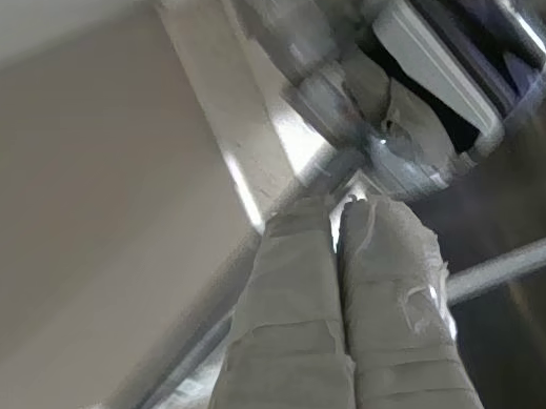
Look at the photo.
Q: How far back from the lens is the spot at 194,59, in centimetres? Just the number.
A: 53
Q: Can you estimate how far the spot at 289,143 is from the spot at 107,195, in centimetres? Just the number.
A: 15
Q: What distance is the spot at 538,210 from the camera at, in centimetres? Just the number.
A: 45
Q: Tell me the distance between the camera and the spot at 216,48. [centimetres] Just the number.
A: 53
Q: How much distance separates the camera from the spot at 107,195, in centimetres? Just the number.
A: 54
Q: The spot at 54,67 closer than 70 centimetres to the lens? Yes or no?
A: yes
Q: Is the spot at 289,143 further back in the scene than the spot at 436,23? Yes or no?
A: yes
